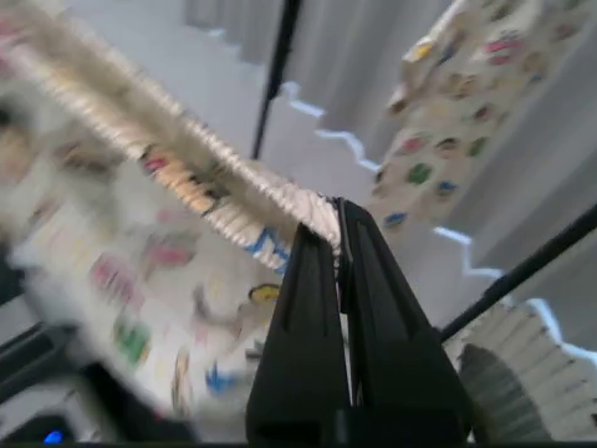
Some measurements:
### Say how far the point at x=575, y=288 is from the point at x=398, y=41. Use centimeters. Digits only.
101.5

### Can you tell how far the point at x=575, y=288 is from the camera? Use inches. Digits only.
51.6

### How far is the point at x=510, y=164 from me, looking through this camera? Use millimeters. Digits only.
1281

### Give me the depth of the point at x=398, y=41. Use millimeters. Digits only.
1390

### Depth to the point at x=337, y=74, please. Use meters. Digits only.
1.616

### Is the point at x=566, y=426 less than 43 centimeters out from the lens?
No.

